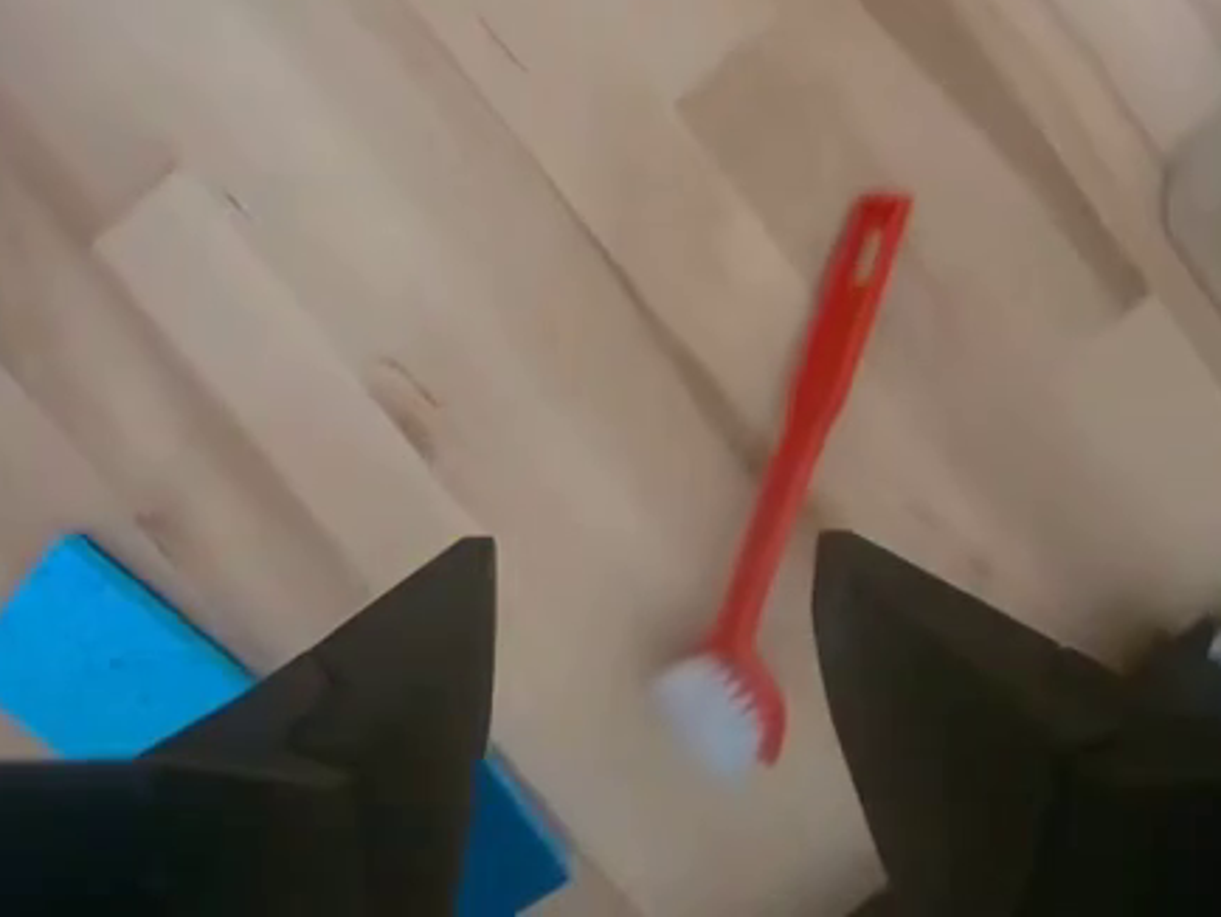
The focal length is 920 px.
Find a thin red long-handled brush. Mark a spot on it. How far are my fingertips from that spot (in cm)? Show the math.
Where the fingertips would meet: at (663, 571), depth ~ 10.9 cm
Thin red long-handled brush: at (789, 502), depth ~ 29.7 cm
Forward = object depth - fingertip depth = 29.7 - 10.9 = 18.8 cm
Right of the fingertips ~ 5.9 cm
Down from the fingertips ~ 0.9 cm
Straight-line distance = sqrt(forward**2 + right**2 + down**2) = sqrt(18.8**2 + 5.9**2 + 0.9**2) = 19.7 cm
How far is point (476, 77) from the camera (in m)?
0.299
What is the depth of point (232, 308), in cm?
30.7
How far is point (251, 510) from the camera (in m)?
0.315
